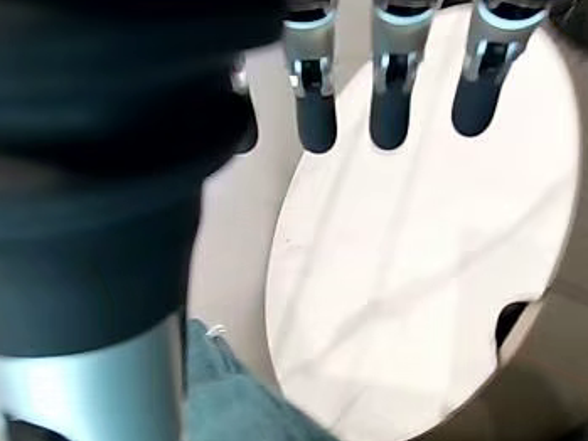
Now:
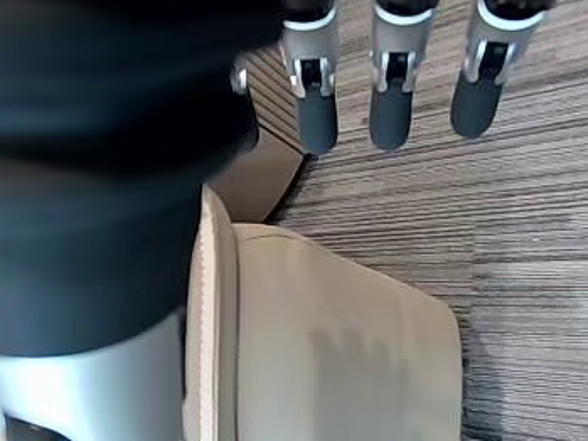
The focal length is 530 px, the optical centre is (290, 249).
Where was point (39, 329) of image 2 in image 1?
on the gripper
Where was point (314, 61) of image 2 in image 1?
on the gripper
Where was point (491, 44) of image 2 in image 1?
on the gripper
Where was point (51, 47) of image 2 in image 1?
on the gripper
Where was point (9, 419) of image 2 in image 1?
on the gripper
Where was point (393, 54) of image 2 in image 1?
on the gripper
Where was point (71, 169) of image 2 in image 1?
on the gripper
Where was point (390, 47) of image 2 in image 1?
on the gripper
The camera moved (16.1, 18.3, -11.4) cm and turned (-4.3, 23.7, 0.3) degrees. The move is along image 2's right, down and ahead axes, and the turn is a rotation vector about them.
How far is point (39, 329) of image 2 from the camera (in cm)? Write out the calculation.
Same point in image 1: it moves with the camera, so can't triangulate
Depth ≈ 6.5 cm
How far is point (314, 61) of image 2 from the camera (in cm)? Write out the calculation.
Same point in image 1: it moves with the camera, so can't triangulate
Depth ≈ 14.6 cm
